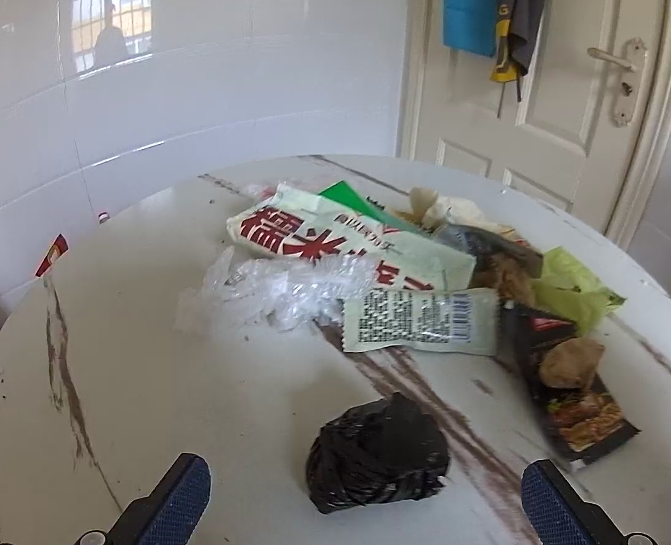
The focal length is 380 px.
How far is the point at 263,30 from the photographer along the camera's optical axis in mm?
1108

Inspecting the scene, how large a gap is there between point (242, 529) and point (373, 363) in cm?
11.9

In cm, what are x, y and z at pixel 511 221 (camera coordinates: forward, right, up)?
(37.8, 18.2, 6.0)

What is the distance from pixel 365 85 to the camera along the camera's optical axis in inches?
55.06

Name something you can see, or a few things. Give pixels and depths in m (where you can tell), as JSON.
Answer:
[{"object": "clear crinkled film", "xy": [271, 295]}, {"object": "round white marble-veined table", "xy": [130, 354], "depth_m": 0.222}, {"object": "crumpled black plastic bag", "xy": [379, 459]}]

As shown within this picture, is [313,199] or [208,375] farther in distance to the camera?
[313,199]

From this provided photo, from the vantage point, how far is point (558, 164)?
0.96 meters

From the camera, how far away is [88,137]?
3.253ft

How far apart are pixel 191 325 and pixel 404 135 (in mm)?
1497

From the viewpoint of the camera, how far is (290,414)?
184 mm

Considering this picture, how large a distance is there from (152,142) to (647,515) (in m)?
1.37

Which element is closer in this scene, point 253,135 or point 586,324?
point 586,324

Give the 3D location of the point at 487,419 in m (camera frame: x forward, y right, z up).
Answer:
(0.183, 0.080, -0.075)

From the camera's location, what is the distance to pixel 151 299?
272mm

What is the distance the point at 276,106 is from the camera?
1.28 m

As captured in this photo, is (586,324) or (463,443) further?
(586,324)

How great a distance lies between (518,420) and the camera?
0.594ft

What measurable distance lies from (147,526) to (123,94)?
1.28 metres
